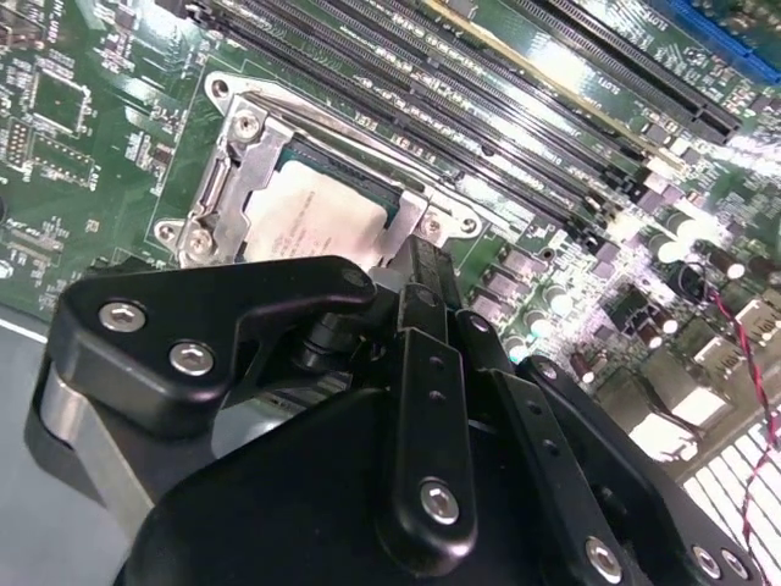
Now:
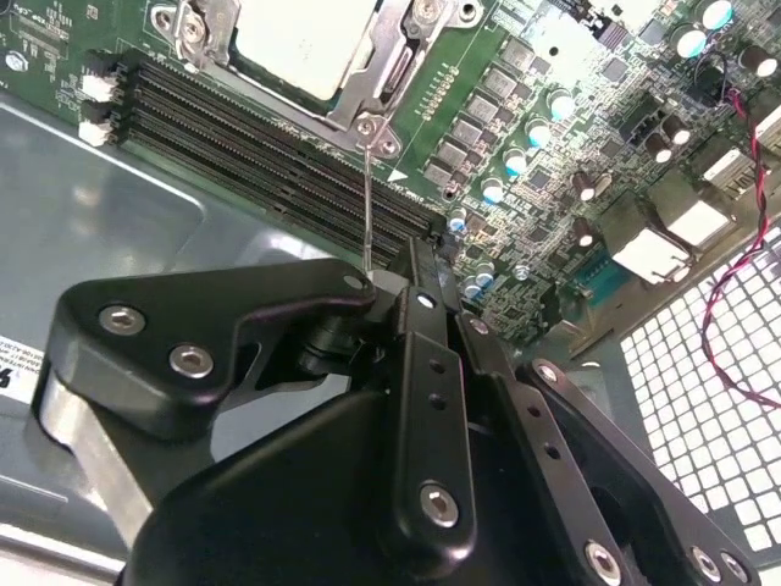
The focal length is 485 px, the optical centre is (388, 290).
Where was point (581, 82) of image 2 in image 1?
[574, 279]
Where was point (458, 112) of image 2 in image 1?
hidden
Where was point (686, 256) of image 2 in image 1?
[690, 436]
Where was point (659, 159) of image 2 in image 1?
[652, 345]
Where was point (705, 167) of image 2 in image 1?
[692, 348]
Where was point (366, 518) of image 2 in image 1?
on the gripper
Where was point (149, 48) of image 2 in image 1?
[149, 255]
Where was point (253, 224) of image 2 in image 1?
[246, 415]
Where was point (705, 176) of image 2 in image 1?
[696, 359]
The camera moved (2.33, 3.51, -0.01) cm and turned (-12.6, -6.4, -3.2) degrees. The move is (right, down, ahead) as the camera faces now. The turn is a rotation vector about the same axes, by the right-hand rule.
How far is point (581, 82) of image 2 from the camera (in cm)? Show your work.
In image 1: (574, 279)
Lens distortion: small
Without the rotation = (574, 279) rotated by (12.6, 6.4, 3.2) degrees = (649, 179)
Shift in y = 179 - 82 = 97 px
Pixels from centre = 179 - 290 = -111 px
Depth = (focal length · move down - pixels from centre · move ahead) / shift = (485 · 3.51 - (-111) · (-0.01)) / 97 = (1702.35 - 1.11) / 97 = 1701.24 / 97 = 17.5 cm
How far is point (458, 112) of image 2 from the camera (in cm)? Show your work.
In image 1: hidden, so can't triangulate
Estimated depth ≈ 18.4 cm
